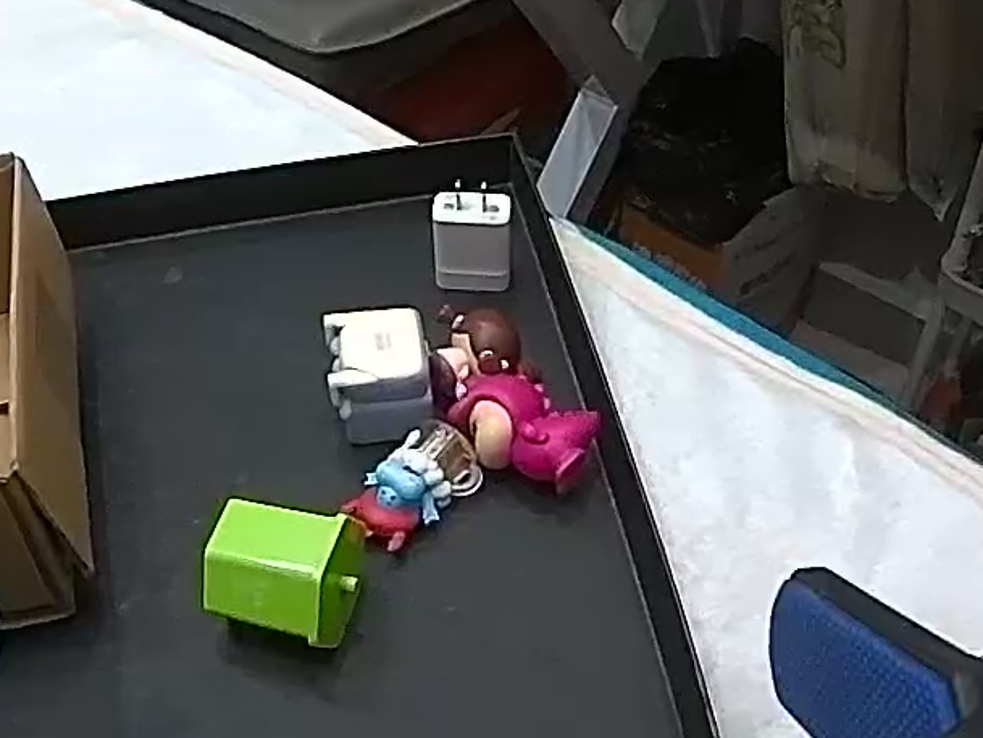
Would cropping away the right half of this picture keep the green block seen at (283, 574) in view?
yes
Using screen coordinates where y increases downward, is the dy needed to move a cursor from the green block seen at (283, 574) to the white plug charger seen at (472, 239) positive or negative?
negative
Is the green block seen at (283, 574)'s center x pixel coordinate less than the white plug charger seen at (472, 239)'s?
yes
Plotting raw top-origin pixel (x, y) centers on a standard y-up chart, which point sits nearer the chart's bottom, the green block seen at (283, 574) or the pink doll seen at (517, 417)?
the pink doll
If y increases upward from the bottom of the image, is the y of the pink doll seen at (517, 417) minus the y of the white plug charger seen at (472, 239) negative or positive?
negative
